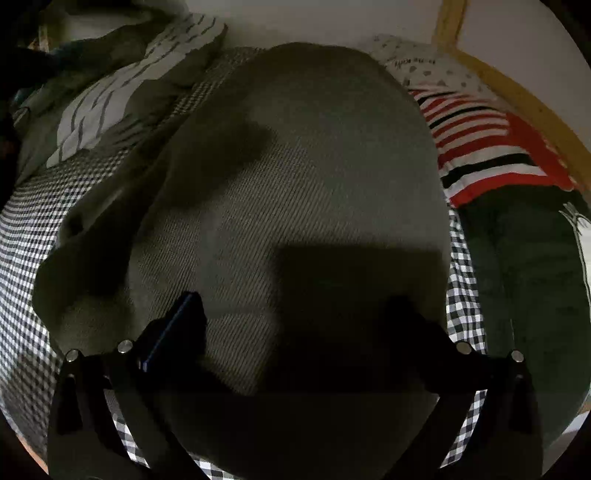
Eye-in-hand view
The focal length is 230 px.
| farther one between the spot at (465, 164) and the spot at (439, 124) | The spot at (439, 124). |
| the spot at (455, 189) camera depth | 9 inches. |
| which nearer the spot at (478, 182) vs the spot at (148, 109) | The spot at (478, 182). |
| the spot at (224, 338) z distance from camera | 4 inches. |
